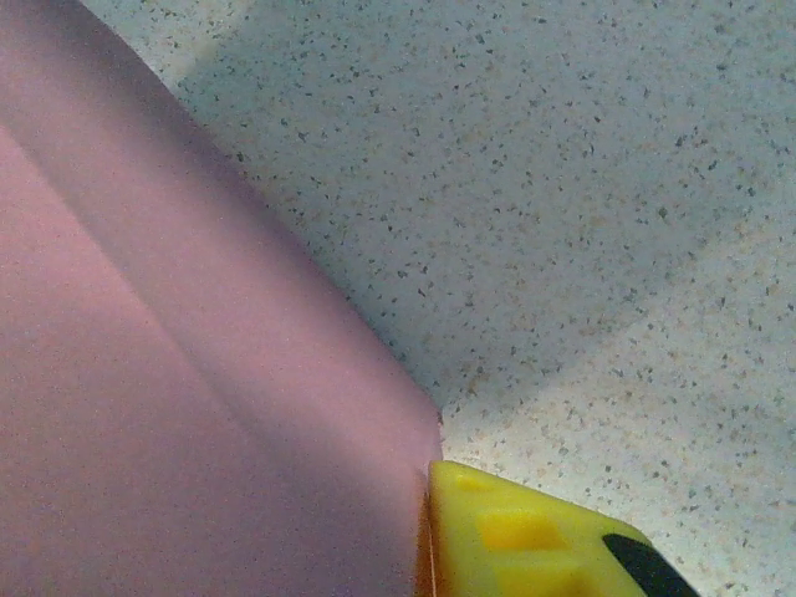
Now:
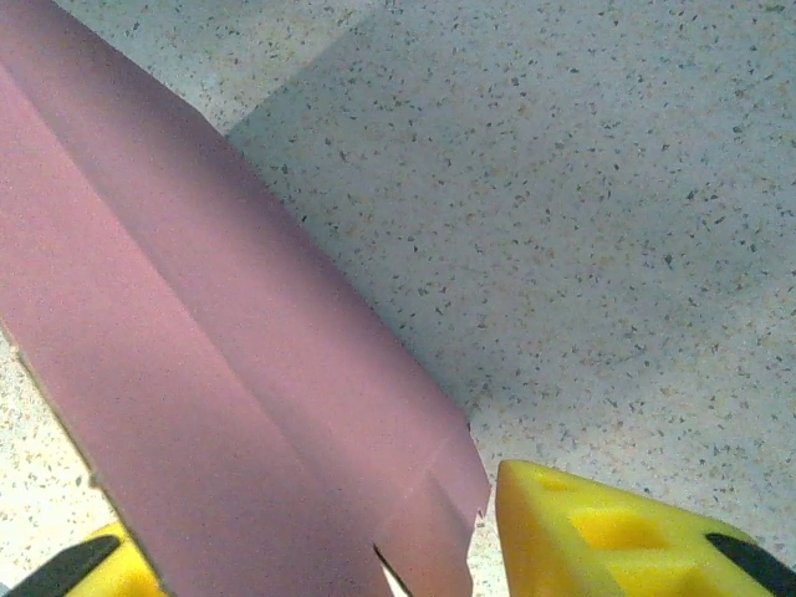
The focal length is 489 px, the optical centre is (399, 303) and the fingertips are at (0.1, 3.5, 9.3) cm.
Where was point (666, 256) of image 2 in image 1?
[659, 210]
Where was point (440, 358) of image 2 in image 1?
[428, 344]
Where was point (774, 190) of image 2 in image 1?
[767, 129]
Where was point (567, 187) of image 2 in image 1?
[547, 146]
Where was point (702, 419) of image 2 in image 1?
[715, 381]
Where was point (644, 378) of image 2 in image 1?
[650, 343]
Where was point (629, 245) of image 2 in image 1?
[620, 202]
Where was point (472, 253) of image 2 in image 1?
[451, 227]
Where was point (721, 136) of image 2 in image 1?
[705, 75]
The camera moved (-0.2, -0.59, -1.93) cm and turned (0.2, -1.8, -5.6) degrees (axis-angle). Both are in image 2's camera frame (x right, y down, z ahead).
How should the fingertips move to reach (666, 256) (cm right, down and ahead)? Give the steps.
Match in image 1: (659, 210)
Lens distortion: small
Without the rotation = (659, 210) rotated by (-0.2, 1.8, 5.6) degrees = (687, 237)
Parallax in x = 687 − 666 = 21 px
Pixels from centre = 687 − 399 = 288 px
Depth = (focal length × move right − pixels from centre × move ahead) / parallax = (489 × (-0.2) − 288 × (-1.93)) / 21 = (-97.8 − (-555.84)) / 21 = 458.04 / 21 = 21.8 cm
Right of the camera = (x − centre x) × depth / focal length = (666 − 399) × 21.8 / 489 = 11.9 cm
Down from the camera = (y − centre y) × depth / focal length = (256 − 303) × 21.8 / 489 = -2.1 cm
Offset = (right, down, depth) − fingertips = (11.9, -2.1, 21.8) − (0.1, 3.5, 9.3) = (11.8, -5.6, 12.5) cm
Between the fingers? no
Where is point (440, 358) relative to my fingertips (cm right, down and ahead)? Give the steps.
Match in image 1: (428, 344)
Lens distortion: small
Without the rotation = (428, 344) rotated by (-0.2, 1.8, 5.6) degrees = (439, 349)
Parallax in y = 349 − 358 = -9 px, too small to triangulate
Estimated depth ≈ 22.6 cm
Right of the camera = (x − centre x) × depth / focal length = (440 − 399) × 22.6 / 489 = 1.9 cm
Down from the camera = (y − centre y) × depth / focal length = (358 − 303) × 22.6 / 489 = 2.5 cm
Offset = (right, down, depth) − fingertips = (1.9, 2.5, 22.6) − (0.1, 3.5, 9.3) = (1.8, -1.0, 13.3) cm
Between the fingers? no
